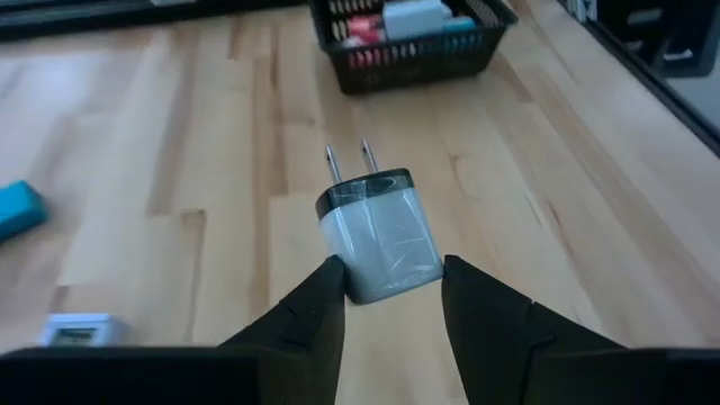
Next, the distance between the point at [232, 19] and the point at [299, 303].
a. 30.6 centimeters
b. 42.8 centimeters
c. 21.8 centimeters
b.
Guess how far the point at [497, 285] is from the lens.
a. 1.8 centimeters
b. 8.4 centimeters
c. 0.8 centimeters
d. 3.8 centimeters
b.
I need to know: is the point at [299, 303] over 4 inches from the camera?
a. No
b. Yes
a.
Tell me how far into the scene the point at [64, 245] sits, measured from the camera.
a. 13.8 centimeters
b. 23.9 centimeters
b.
